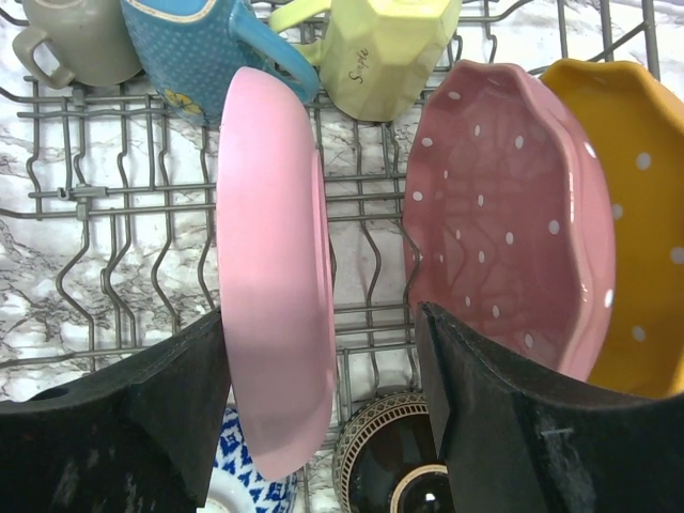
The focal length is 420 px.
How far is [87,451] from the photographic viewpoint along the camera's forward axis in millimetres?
64

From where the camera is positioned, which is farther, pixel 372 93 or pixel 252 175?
pixel 372 93

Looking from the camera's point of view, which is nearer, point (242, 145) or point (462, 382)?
point (462, 382)

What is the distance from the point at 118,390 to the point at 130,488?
1.9cm

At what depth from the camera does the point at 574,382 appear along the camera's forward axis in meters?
0.08

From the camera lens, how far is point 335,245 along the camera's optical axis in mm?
325

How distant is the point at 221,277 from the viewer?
0.12m

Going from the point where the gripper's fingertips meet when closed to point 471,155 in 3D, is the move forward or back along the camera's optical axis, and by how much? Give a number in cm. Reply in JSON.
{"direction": "forward", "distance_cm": 9.0}

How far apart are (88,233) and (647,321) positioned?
1.148ft

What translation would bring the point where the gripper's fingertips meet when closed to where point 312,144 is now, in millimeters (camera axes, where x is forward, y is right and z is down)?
(27, -8, -68)

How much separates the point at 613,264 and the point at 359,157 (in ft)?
0.69

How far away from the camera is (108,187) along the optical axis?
1.014 feet

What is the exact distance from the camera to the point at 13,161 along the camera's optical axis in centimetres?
30.3

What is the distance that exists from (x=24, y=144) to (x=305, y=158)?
269mm

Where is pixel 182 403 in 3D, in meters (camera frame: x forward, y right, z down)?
(0.100, -0.039, 0.034)

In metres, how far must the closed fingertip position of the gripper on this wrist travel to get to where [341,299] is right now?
0.17

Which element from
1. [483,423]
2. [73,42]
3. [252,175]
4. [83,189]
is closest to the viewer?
[483,423]

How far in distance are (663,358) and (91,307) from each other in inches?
13.64

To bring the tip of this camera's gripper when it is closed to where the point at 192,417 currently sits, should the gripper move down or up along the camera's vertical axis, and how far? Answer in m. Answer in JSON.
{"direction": "down", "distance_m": 0.021}

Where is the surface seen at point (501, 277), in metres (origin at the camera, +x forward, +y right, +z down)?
(0.214, 0.080, 0.009)

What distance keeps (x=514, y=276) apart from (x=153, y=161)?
0.862 ft

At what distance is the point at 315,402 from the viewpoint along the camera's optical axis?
158 mm

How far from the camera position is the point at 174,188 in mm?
307

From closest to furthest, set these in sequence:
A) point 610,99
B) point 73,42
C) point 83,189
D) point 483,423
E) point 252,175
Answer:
point 483,423 → point 252,175 → point 610,99 → point 73,42 → point 83,189

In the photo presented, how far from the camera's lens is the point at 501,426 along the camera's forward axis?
7.4 cm

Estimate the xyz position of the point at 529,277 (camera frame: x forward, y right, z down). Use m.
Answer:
(0.187, 0.083, 0.008)
